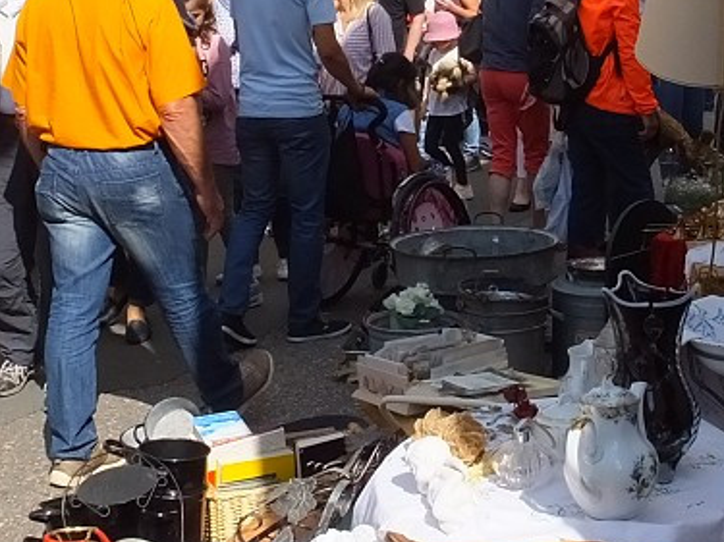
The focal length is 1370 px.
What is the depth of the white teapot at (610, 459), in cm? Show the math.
Endpoints: (610, 384), (610, 520)
True span ~ 27.7 cm
Span in pixels = 520 - 384 = 136 px
Distance from the camera = focal length * true span / span in pixels = 1370 * 27.7 / 136 = 279.0 cm
